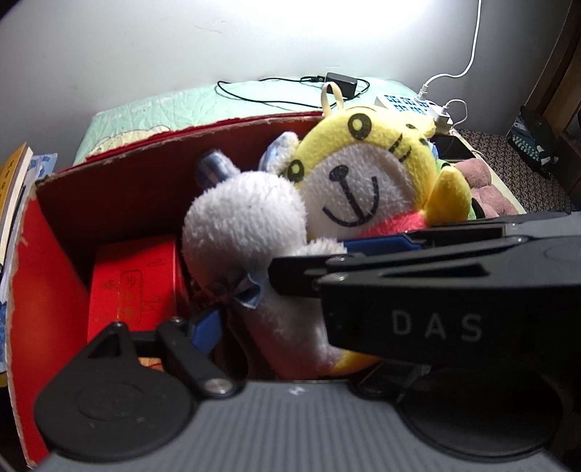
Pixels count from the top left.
- the surface at (268, 412) camera depth: 5.1 centimetres.
- viewer distance to the surface at (272, 451): 3.9 centimetres.
- depth order the surface at (433, 240) vs the surface at (212, 151) - farther: The surface at (212, 151).
- lens-to-surface at (271, 274) distance: 12.7 centimetres.
- measured distance the surface at (433, 240) to the surface at (214, 227): 10.9 centimetres.
- viewer distance to the surface at (214, 227): 12.7 centimetres.
- viewer distance to the surface at (248, 281): 12.9 centimetres.
